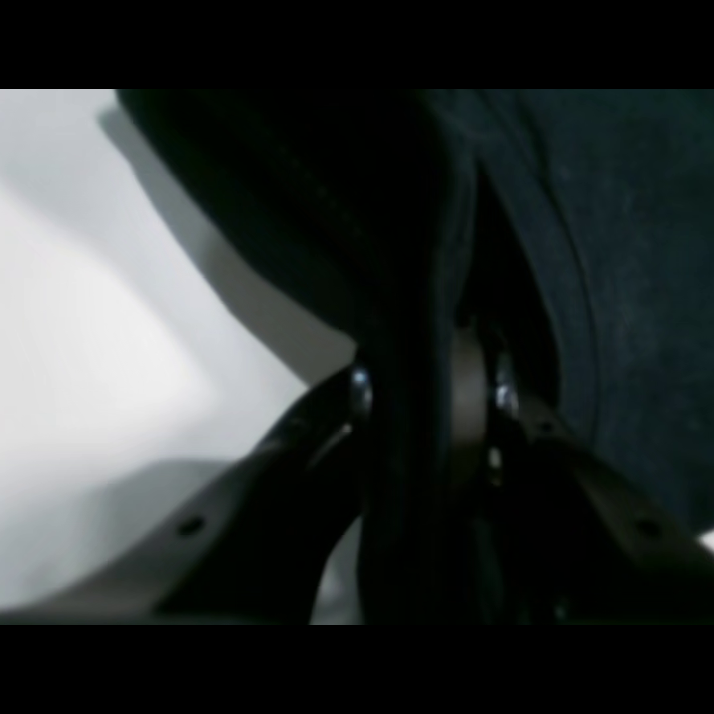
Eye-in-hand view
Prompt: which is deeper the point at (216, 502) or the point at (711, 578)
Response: point at (216, 502)

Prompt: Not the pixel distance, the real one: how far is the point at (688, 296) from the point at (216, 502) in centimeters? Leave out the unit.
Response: 18.2

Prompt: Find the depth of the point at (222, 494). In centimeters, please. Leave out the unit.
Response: 6.9

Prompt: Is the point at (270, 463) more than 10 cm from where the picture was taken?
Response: No

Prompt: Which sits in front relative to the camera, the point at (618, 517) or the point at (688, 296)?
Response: point at (618, 517)

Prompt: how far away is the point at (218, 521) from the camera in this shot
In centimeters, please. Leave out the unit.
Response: 6.4

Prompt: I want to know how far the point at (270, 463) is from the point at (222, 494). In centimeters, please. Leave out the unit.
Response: 1.0

